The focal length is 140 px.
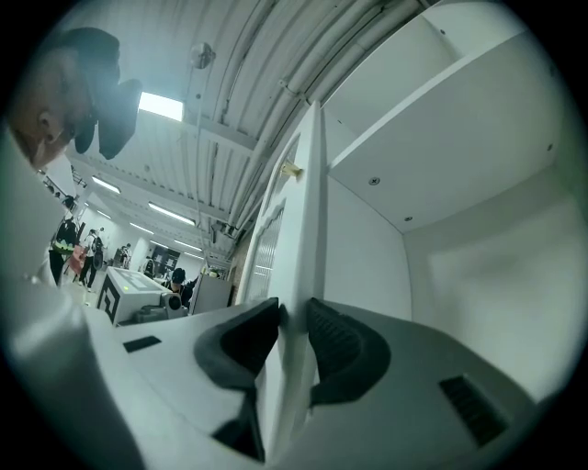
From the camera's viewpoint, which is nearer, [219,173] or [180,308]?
[180,308]

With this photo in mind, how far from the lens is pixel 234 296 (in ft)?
6.042

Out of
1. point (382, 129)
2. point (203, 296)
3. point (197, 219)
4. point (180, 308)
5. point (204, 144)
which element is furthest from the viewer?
point (197, 219)

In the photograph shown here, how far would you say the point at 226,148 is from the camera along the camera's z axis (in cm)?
145.8

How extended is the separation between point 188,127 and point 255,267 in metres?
1.651

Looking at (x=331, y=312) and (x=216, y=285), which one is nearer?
(x=331, y=312)

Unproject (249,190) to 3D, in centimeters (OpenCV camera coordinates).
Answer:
(-53.6, -52.9, 162.4)

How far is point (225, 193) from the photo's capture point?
7.474 ft

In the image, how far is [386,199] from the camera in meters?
0.174

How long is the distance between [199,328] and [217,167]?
7.312 feet

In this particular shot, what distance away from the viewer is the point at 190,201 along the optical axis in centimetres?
252.0

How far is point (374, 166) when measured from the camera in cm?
13.4

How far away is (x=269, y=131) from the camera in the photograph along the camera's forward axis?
35.19 inches

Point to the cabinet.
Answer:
(477, 155)

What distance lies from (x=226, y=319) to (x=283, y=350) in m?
0.061

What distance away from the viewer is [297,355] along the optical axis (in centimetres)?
8.8

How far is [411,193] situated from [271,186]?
1.155 feet

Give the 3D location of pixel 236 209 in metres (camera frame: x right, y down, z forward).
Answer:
(-0.827, -0.346, 1.934)
